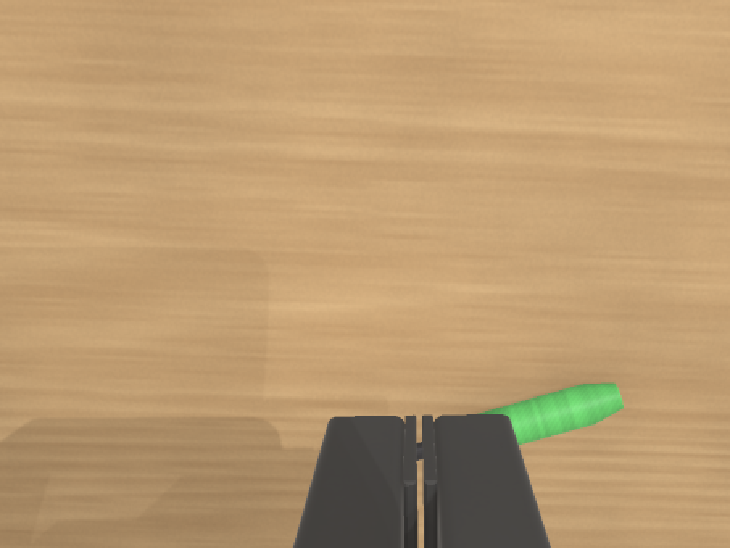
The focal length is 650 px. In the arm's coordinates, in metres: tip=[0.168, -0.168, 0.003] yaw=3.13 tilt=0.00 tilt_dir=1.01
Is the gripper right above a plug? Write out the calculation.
Plug: pixel (558, 411)
Spot straight below the gripper: (418, 350)
Offset right in the picture ≈ 0.031 m
Offset up in the picture ≈ -0.012 m
Picture right, in the arm's axes = (cos(yaw), sin(yaw)) = (cos(3.13), sin(3.13)) = (-1.000, 0.012)
Picture up, in the arm's axes = (-sin(yaw), cos(yaw)) = (-0.012, -1.000)
Move = offset right × picture right + offset up × picture up = 0.031 × (-1.000, 0.012) + (-0.012) × (-0.012, -1.000) = (-0.031, 0.012) m
Target = tip + move = (0.168, -0.168) + (-0.031, 0.012) = (0.137, -0.156) m
Distance to move = √((-0.031)² + 0.012²) = 0.033 m
Lined up (within 0.02 m)? 0.033 ≥ 0.02, so no
